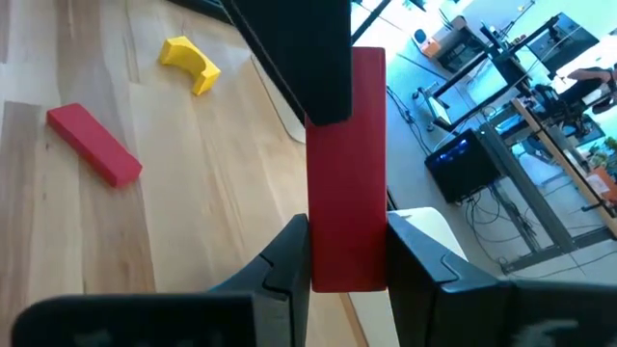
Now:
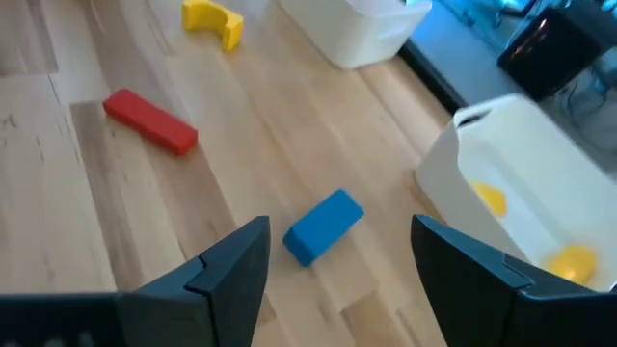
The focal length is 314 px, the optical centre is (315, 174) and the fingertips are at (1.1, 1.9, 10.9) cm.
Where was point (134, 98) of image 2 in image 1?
[85, 117]
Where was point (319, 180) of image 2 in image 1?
[250, 242]
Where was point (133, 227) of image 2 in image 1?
[33, 253]
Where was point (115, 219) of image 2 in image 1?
[16, 238]
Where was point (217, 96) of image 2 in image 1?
[172, 136]
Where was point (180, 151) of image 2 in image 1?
[117, 184]
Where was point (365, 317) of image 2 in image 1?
out of view
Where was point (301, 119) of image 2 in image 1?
[249, 178]
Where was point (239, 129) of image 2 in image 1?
[185, 174]
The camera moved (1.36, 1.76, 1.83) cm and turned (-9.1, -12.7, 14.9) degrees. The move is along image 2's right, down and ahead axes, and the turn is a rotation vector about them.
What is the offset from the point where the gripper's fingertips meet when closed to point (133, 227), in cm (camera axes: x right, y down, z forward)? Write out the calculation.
Same point in image 1: (33, 253)
Lens distortion: small
Corrected for the turn = (33, 253) rotated by (9.1, 12.7, -14.9) degrees = (164, 244)
Parallax in x = 164 - 133 = 31 px
Pixels from centre = 164 - 315 = -151 px
Depth = (focal length × move right - pixels from centre × move ahead) / parallax = (314 × 1.36 - (-151) × 1.83) / 31 = (427.04 - (-276.33)) / 31 = 703.37 / 31 = 22.7 cm
Right of the camera ≈ -13.3 cm
Down from the camera ≈ 3.9 cm
From the fingertips = (right, down, depth) - fingertips = (-13.3, 3.9, 22.7) - (1.1, 1.9, 10.9) = (-14.4, 2.0, 11.8) cm
Would closing now pinch that exact spot? no
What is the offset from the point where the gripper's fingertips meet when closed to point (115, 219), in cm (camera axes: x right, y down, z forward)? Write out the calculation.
Same point in image 1: (16, 238)
Lens distortion: small
Corrected for the turn = (16, 238) rotated by (9.1, 12.7, -14.9) degrees = (148, 235)
Parallax in x = 148 - 115 = 33 px
Pixels from centre = 148 - 315 = -167 px
Depth = (focal length × move right - pixels from centre × move ahead) / parallax = (314 × 1.36 - (-167) × 1.83) / 33 = (427.04 - (-305.61)) / 33 = 732.65 / 33 = 22.2 cm
Right of the camera ≈ -14.3 cm
Down from the camera ≈ 3.2 cm
From the fingertips = (right, down, depth) - fingertips = (-14.3, 3.2, 22.2) - (1.1, 1.9, 10.9) = (-15.4, 1.3, 11.3) cm
Would closing now pinch that exact spot? no
